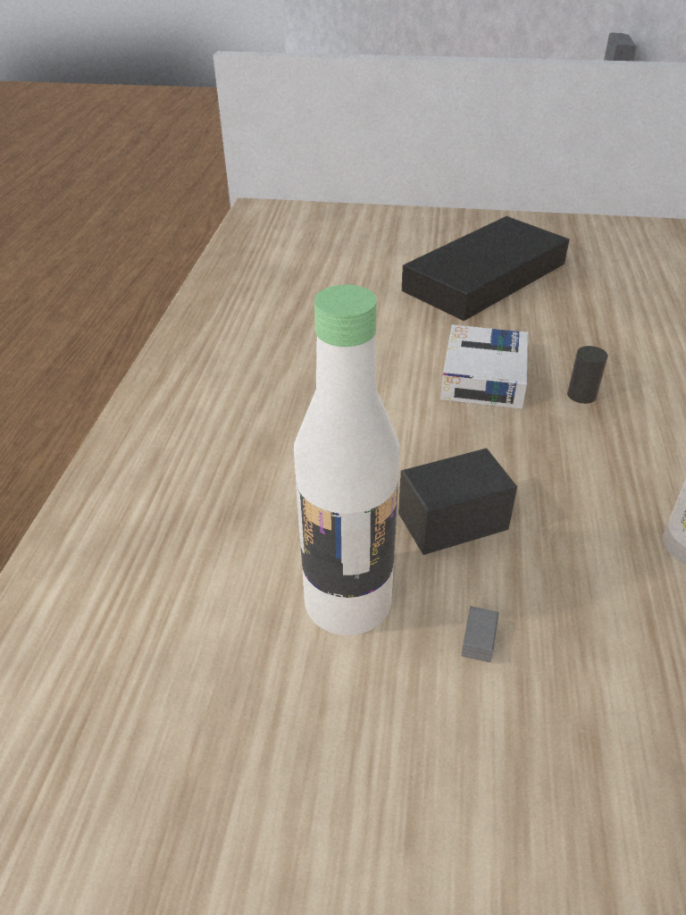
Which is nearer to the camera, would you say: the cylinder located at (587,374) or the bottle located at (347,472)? The bottle
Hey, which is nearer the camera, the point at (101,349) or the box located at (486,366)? The box located at (486,366)
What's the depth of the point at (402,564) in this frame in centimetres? ~52.6 centimetres
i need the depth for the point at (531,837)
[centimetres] ~38.5 centimetres
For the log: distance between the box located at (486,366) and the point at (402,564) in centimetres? ~22.6 centimetres
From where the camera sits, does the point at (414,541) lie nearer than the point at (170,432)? Yes
